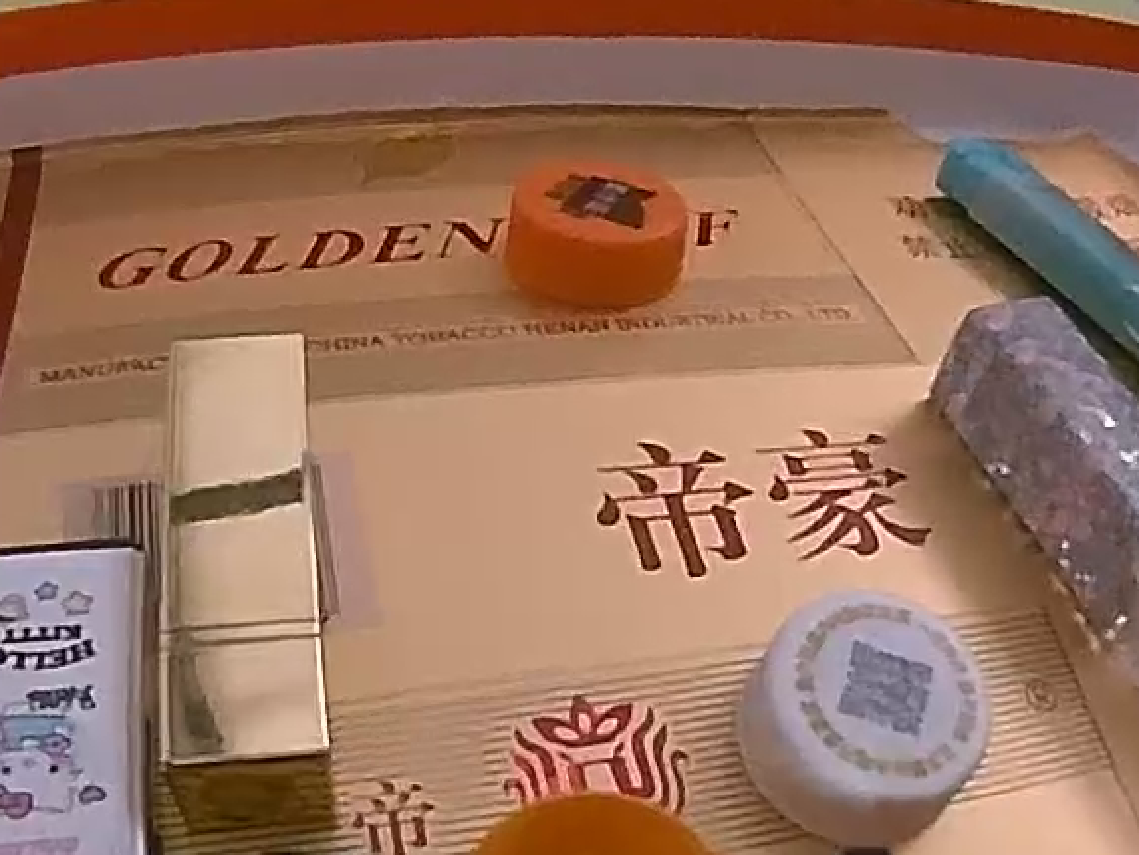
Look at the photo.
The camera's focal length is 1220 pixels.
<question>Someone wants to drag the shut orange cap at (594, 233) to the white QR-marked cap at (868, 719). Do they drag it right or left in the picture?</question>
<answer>right</answer>
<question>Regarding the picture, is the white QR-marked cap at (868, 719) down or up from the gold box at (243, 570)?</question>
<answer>down</answer>
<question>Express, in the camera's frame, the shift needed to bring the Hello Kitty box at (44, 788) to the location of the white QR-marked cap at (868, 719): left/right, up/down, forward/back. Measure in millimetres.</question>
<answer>right: 91 millimetres, then up: 6 millimetres, then forward: 19 millimetres</answer>
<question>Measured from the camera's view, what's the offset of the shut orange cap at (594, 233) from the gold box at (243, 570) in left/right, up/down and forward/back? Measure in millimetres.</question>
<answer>right: 40 millimetres, then up: 53 millimetres, then forward: 57 millimetres</answer>
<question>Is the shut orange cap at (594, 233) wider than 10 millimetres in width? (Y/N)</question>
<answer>Y</answer>
